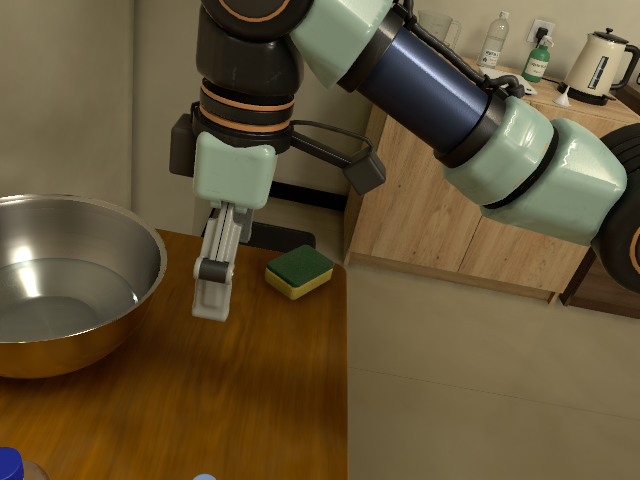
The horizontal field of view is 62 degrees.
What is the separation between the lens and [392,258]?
2.13 m

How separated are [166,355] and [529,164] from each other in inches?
19.49

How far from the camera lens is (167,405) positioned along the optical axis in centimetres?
60.1

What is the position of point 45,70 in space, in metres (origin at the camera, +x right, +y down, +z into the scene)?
(-0.520, -0.321, 1.016)

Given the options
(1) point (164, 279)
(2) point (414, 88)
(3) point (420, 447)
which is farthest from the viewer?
(3) point (420, 447)

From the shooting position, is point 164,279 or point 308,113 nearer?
point 164,279

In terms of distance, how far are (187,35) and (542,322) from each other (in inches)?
65.80

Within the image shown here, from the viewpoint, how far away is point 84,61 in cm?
118.0

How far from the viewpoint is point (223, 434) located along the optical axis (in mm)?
585

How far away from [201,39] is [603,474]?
1.74 m

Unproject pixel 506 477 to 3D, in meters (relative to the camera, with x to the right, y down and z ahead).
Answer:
(0.519, 0.661, 1.492)

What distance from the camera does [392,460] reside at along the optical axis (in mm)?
1461

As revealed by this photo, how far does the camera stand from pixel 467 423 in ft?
5.33

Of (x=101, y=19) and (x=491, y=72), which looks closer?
(x=101, y=19)

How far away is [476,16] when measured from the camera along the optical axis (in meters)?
2.06

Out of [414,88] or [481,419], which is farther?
[481,419]

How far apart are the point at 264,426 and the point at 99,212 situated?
34.0cm

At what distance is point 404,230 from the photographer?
205.8cm

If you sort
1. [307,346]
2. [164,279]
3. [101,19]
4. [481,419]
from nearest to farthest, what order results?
1. [307,346]
2. [164,279]
3. [101,19]
4. [481,419]

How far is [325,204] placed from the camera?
99.52 inches

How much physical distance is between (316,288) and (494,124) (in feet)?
1.75

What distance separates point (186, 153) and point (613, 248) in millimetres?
290

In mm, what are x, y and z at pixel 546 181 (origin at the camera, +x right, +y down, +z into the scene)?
(141, -36, 333)
